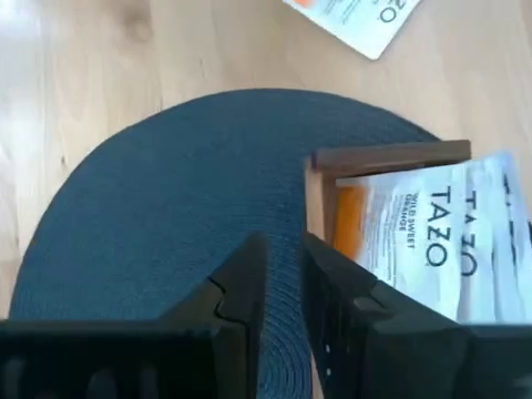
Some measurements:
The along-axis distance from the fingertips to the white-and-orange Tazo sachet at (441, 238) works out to 1.7 in.
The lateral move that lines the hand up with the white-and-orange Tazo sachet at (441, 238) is 2.9 in to the right.
